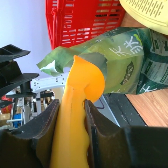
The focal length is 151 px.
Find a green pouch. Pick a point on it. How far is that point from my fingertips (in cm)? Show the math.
Where the fingertips would meet: pixel (65, 101), depth ≈ 14.9 cm
Green pouch: pixel (141, 59), depth ≈ 27.0 cm
Forward = object depth - fingertip depth = 27.0 - 14.9 = 12.1 cm
Right of the fingertips ≈ 13.3 cm
Down from the fingertips ≈ -6.0 cm
Distance = √(forward² + right² + down²) = √(12.1² + 13.3² + (-6.0)²) = 19.0 cm
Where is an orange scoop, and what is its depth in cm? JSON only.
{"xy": [83, 80], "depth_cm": 16.7}
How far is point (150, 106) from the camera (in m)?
0.419
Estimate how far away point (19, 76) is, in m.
0.402
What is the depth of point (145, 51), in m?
0.282
